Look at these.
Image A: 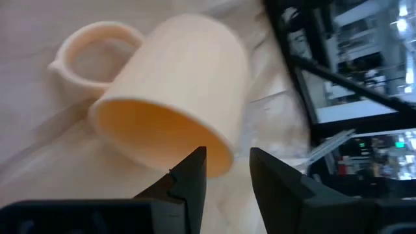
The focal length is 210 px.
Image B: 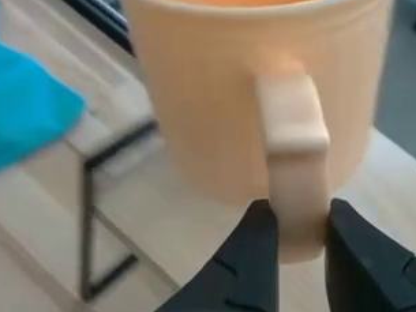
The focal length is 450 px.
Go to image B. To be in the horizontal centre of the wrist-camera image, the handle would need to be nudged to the left.
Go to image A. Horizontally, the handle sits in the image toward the left.
